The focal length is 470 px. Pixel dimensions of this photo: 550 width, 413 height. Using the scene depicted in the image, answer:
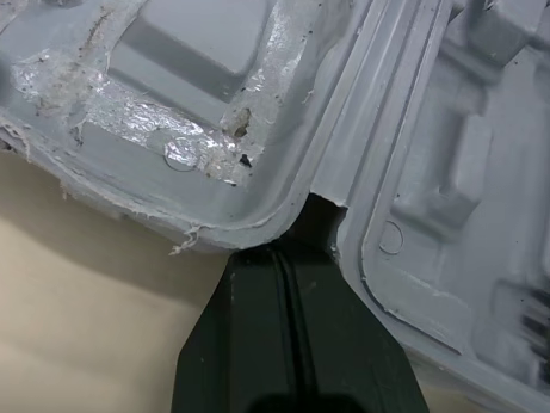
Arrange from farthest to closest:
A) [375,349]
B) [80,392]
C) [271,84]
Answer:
[271,84]
[80,392]
[375,349]

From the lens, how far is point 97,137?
0.295ft

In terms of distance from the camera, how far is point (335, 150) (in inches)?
3.73

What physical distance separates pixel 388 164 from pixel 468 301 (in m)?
0.040

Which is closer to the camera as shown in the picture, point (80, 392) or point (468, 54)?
point (80, 392)

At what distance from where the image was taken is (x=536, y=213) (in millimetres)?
129

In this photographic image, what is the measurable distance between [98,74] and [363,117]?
0.056 m

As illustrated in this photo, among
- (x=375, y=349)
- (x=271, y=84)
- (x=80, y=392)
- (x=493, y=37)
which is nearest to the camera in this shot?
(x=375, y=349)

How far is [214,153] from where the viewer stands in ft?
0.326

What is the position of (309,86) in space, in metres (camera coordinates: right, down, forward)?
(0.007, -0.027, 0.107)

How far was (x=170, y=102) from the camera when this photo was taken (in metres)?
0.099

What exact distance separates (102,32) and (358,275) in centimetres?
7.2

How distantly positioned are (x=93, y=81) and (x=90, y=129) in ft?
0.036

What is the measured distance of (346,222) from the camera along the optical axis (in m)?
0.087

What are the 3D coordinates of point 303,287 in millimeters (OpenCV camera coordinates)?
(4, 13, 73)

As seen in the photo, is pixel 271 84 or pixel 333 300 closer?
pixel 333 300

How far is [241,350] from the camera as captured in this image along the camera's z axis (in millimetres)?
61

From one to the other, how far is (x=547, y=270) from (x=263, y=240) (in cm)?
8.4

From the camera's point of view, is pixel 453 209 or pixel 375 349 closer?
pixel 375 349

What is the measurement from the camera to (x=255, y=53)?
110 mm

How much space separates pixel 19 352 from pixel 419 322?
0.076 metres

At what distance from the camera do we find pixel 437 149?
12.1 cm

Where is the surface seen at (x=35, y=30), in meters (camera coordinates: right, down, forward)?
(-0.049, -0.036, 0.091)
